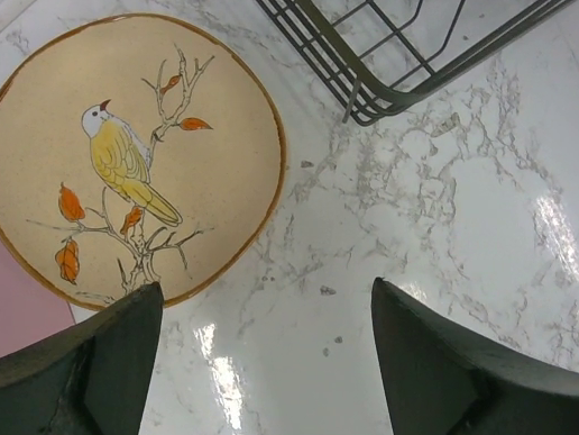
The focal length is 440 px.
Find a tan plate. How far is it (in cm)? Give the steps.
Pixel: (132, 156)
Opposite edges: (24, 266), (234, 55)
Apparent size = √((234 - 24)² + (266 - 55)²) = 298 px
True size ≈ 19.4 cm
Distance = focal length × true size / apparent size = 440 × 19.4 / 298 = 28.6 cm
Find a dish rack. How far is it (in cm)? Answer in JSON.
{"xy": [387, 34], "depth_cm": 32.8}
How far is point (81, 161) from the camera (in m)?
0.302
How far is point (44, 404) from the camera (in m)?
0.072
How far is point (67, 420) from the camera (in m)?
0.081
